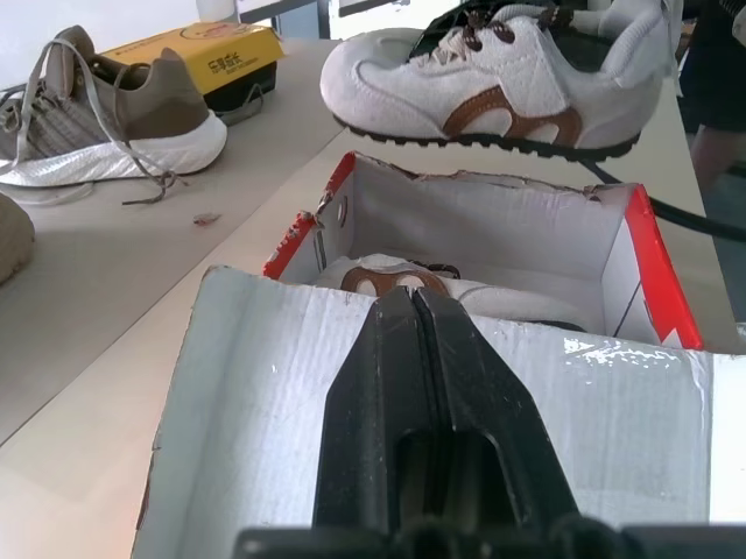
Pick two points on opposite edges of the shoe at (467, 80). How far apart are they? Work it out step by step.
Real size ≈ 16.4 cm
Opposite edges: (321, 80), (661, 80)
Size in the image = 661 - 321 = 340 px
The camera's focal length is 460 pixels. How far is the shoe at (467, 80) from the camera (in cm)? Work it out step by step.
Depth = focal length × real size / size in the image = 460 × 16.4 / 340 = 22.2 cm
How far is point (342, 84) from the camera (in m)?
0.234
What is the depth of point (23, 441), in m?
0.224
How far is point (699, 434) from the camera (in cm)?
12.8
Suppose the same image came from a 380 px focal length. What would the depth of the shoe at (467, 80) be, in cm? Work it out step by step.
Depth = focal length × real size / size in the image = 380 × 16.4 / 340 = 18.3 cm
